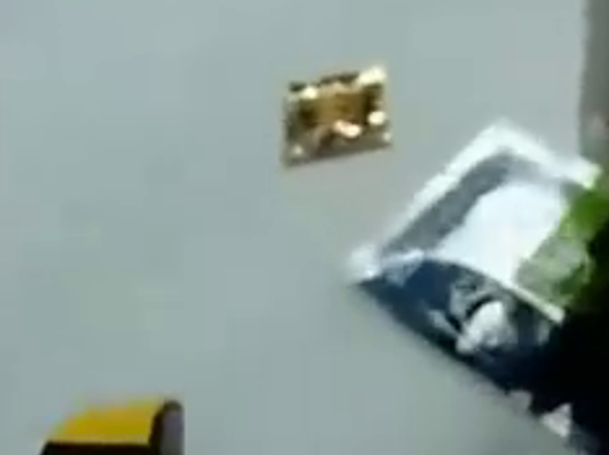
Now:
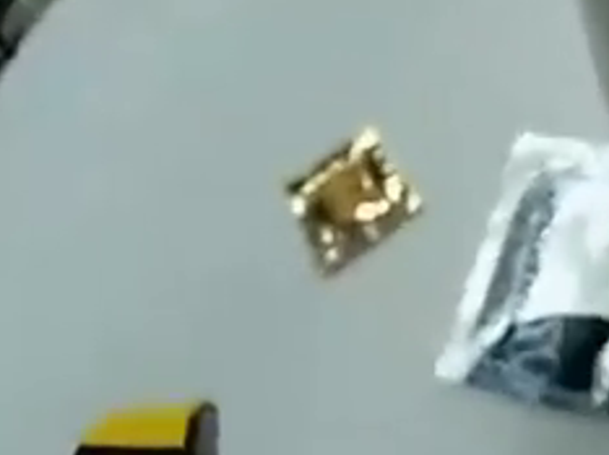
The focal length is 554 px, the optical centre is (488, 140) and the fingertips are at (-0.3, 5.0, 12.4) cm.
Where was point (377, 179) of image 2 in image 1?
[366, 108]
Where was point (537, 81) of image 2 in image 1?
[528, 82]
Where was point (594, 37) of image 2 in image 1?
[587, 55]
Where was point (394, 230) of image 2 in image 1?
[359, 151]
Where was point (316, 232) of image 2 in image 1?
[294, 129]
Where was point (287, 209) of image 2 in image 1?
[281, 103]
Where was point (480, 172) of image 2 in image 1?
[450, 133]
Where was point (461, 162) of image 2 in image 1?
[439, 120]
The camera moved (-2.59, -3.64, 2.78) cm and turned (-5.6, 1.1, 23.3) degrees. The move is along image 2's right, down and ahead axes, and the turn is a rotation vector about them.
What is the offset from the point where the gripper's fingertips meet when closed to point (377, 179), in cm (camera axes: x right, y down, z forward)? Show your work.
Match in image 1: (366, 108)
Lens distortion: small
With the camera's turn undone = (366, 108) rotated by (5.6, -1.1, -23.3) degrees = (341, 108)
Shift in y = 108 − 179 = -71 px
Pixels from centre = 108 − 140 = -32 px
Depth = (focal length × move down − pixels from centre × move ahead) / shift = (554 × (-3.64) − (-32) × 2.78) / (-71) = (-2016.56 − (-88.96)) / (-71) = -1927.6 / (-71) = 27.1 cm
Right of the camera = (x − centre x) × depth / focal length = (377 − 488) × 27.1 / 554 = -5.4 cm
Down from the camera = (y − centre y) × depth / focal length = (179 − 140) × 27.1 / 554 = 1.9 cm
From the fingertips = (right, down, depth) − fingertips = (-5.4, 1.9, 27.1) − (-0.3, 5.0, 12.4) = (-5.1, -3.1, 14.7) cm
Is that point where the fingertips would close? no
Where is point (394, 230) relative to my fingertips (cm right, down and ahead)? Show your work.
Match in image 1: (359, 151)
Lens distortion: small
With the camera's turn undone = (359, 151) rotated by (5.6, -1.1, -23.3) degrees = (352, 151)
Shift in y = 151 − 230 = -79 px
Pixels from centre = 151 − 140 = 11 px
Depth = (focal length × move down − pixels from centre × move ahead) / shift = (554 × (-3.64) − 11 × 2.78) / (-79) = (-2016.56 − 30.58) / (-79) = -2047.14 / (-79) = 25.9 cm
Right of the camera = (x − centre x) × depth / focal length = (394 − 488) × 25.9 / 554 = -4.4 cm
Down from the camera = (y − centre y) × depth / focal length = (230 − 140) × 25.9 / 554 = 4.2 cm
From the fingertips = (right, down, depth) − fingertips = (-4.4, 4.2, 25.9) − (-0.3, 5.0, 12.4) = (-4.1, -0.8, 13.5) cm
Is that point where the fingertips would close? no
